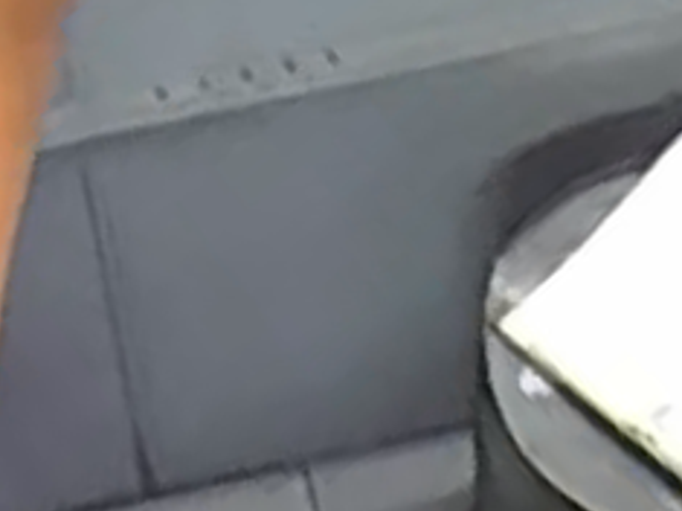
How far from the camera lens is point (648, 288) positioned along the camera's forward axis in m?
1.149

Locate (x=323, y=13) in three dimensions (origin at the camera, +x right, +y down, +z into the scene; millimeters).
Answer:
(-10, -133, 1129)

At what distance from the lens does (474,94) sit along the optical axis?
1.195m

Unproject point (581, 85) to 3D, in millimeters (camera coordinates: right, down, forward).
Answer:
(142, -100, 1217)

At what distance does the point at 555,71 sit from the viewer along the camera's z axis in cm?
119.7

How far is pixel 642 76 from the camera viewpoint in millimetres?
1230

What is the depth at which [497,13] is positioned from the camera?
1153 millimetres

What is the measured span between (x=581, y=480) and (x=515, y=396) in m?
0.060

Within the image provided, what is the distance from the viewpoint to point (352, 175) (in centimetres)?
122.1

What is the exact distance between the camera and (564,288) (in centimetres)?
115.0

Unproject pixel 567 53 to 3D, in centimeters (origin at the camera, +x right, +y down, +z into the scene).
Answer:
(13.1, -11.6, 118.9)

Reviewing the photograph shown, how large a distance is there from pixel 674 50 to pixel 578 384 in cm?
22.4

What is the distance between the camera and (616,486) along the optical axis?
43.13 inches

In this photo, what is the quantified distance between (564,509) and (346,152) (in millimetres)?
245

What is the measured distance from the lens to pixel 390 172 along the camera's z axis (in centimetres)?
123.2
